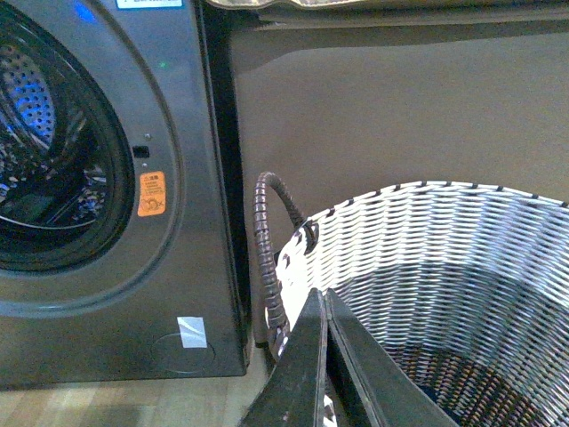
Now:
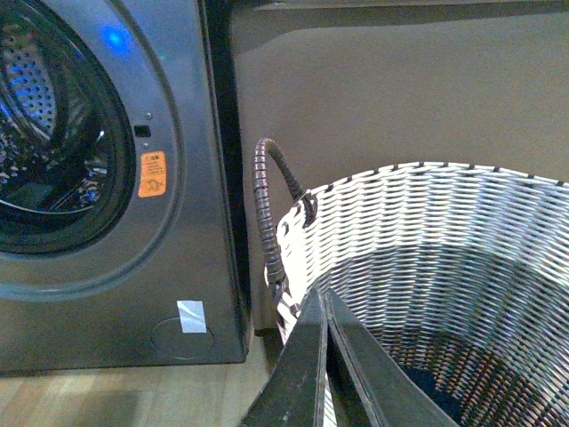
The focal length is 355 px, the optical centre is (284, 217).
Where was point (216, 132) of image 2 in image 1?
[216, 152]
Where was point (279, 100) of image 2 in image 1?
[280, 120]
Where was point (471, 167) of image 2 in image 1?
[474, 186]
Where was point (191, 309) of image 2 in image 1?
[192, 325]
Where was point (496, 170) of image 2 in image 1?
[500, 189]
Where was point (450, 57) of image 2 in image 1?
[453, 77]
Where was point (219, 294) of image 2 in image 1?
[219, 310]
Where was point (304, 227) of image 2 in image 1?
[305, 253]
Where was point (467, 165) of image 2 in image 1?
[470, 185]
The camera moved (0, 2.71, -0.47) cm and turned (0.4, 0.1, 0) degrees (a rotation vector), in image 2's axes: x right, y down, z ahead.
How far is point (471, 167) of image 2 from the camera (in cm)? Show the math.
In image 1: (474, 186)
Lens distortion: small
With the camera's turn undone = (474, 186) rotated by (-0.4, -0.1, 0) degrees = (473, 189)
Parallax in y = 189 - 167 = 22 px
Pixels from centre = 189 - 217 = -28 px
Depth = (focal length * move down - pixels from centre * move ahead) / parallax = (355 * 2.71 - (-28) * (-0.47)) / 22 = (962.05 - 13.16) / 22 = 948.89 / 22 = 43.1 cm
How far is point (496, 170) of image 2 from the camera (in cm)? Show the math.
In image 1: (500, 189)
Lens distortion: small
With the camera's turn undone = (500, 189) rotated by (-0.4, -0.1, 0) degrees = (499, 192)
Parallax in y = 192 - 170 = 22 px
Pixels from centre = 192 - 217 = -25 px
Depth = (focal length * move down - pixels from centre * move ahead) / parallax = (355 * 2.71 - (-25) * (-0.47)) / 22 = (962.05 - 11.75) / 22 = 950.3 / 22 = 43.2 cm
